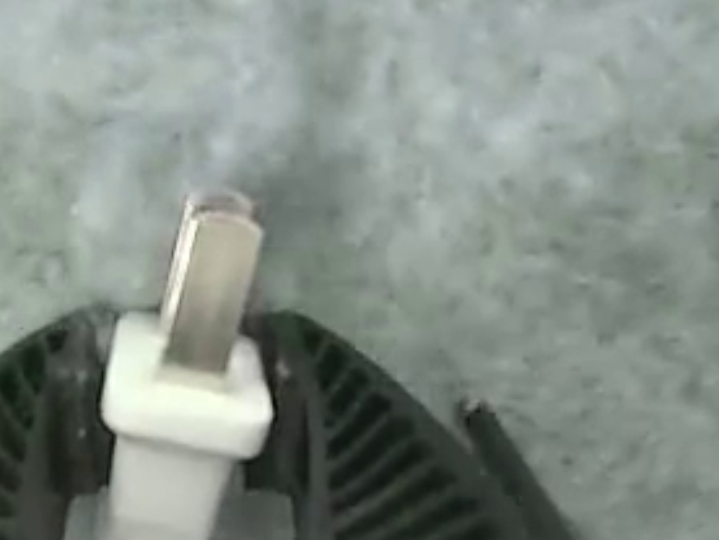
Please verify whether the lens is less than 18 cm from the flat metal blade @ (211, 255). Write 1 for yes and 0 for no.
1

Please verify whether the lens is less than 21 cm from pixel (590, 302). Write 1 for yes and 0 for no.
1

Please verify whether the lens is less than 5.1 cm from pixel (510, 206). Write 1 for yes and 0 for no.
0

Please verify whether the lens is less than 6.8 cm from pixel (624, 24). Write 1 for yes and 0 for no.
0

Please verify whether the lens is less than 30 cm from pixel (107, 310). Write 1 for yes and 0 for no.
1

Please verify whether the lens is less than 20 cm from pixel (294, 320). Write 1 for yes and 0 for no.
1

